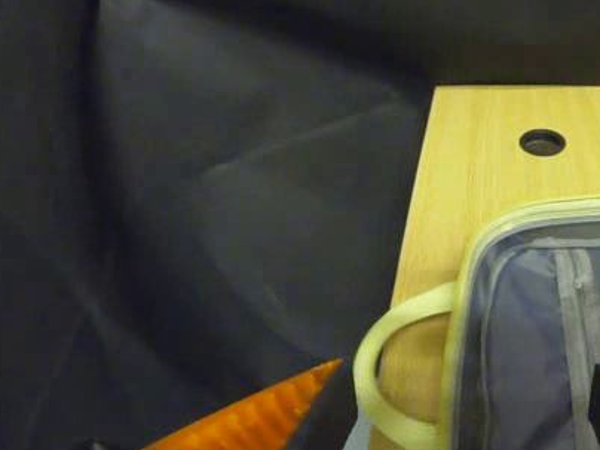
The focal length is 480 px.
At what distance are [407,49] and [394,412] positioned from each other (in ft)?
1.680

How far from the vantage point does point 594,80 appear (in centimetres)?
53.7

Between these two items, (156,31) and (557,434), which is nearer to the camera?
(557,434)

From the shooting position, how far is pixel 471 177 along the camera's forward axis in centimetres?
50.6

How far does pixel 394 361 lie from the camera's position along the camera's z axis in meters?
0.355

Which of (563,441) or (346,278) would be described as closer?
(563,441)

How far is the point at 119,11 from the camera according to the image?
594 mm

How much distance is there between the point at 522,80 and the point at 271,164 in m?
0.408

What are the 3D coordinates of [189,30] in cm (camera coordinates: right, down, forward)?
(-17.5, -29.2, 60.7)

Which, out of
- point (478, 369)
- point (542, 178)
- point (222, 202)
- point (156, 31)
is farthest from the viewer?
point (222, 202)

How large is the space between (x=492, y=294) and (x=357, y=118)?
43.9 cm

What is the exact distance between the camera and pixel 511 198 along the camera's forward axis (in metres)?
0.464

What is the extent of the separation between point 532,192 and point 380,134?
294 millimetres

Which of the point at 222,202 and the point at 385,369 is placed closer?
the point at 385,369

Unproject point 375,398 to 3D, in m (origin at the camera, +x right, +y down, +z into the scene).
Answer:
(0.044, 0.140, 0.316)

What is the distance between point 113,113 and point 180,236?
10.44 inches

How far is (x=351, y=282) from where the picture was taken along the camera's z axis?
86.8 cm

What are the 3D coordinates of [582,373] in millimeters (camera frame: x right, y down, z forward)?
(182, 122, 267)

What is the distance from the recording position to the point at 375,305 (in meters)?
0.896

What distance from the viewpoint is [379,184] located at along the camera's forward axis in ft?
2.487

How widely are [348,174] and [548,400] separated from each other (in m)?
0.543

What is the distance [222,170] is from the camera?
756mm

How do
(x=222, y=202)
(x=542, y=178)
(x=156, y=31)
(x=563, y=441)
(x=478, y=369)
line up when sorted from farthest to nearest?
(x=222, y=202), (x=156, y=31), (x=542, y=178), (x=478, y=369), (x=563, y=441)
